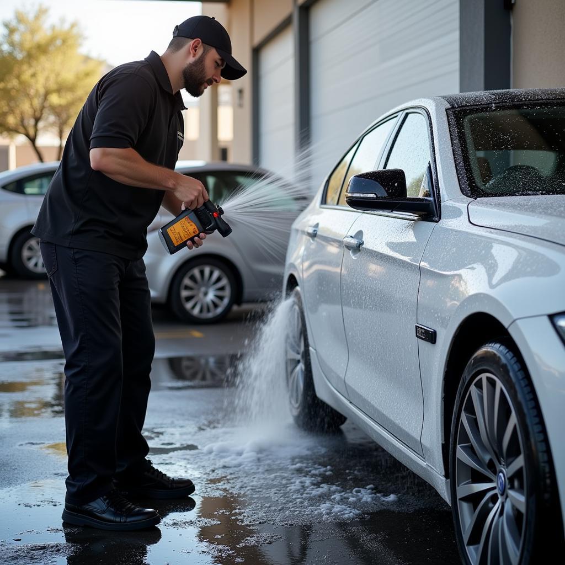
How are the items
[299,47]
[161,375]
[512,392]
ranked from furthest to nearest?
1. [299,47]
2. [161,375]
3. [512,392]

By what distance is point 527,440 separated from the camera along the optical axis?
2.38 m

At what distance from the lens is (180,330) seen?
30.7 ft

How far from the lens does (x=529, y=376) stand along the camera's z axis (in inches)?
95.7

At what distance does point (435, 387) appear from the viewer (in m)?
3.00

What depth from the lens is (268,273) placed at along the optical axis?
9742 millimetres

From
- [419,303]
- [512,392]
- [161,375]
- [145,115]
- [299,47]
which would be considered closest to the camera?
[512,392]

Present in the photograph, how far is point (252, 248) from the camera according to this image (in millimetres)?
9719

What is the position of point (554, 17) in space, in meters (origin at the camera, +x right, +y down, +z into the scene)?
(1.93, -1.88, 6.67)

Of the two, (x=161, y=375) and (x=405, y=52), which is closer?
(x=161, y=375)

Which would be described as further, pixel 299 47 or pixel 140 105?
pixel 299 47

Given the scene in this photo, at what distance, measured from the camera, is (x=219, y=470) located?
14.7 ft

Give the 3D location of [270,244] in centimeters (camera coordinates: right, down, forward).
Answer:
(-12, -40, 987)

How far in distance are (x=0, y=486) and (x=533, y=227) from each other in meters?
2.74

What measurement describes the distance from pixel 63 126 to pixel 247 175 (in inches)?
1172

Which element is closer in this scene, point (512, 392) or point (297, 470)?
point (512, 392)

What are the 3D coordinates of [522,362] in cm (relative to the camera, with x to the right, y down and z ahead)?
(63, 21, 248)

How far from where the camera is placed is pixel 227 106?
35719 millimetres

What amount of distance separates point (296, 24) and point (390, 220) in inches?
444

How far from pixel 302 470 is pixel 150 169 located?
1648mm

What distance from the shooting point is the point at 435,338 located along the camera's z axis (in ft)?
9.78

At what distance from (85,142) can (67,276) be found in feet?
1.76

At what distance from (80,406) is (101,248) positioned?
63cm
